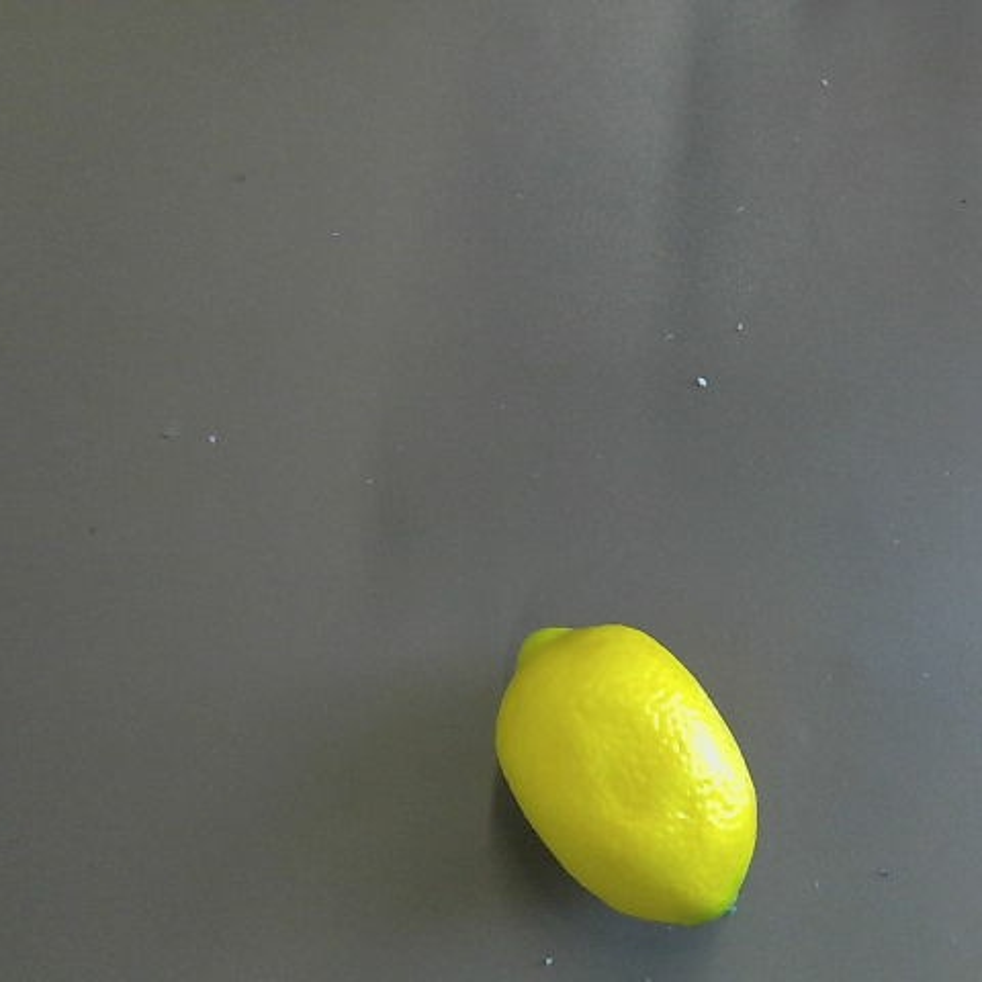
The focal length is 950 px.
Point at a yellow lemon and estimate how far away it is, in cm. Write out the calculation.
Position in the image: (618, 755)
Opposite edges: (534, 632), (721, 913)
Size in the image = √((721 - 534)² + (913 - 632)²) = 338 px
True size ≈ 9.2 cm
Depth = focal length × true size / size in the image = 950 × 9.2 / 338 = 25.9 cm
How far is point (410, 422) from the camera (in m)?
0.32
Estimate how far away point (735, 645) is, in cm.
31.0
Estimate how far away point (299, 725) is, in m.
0.31
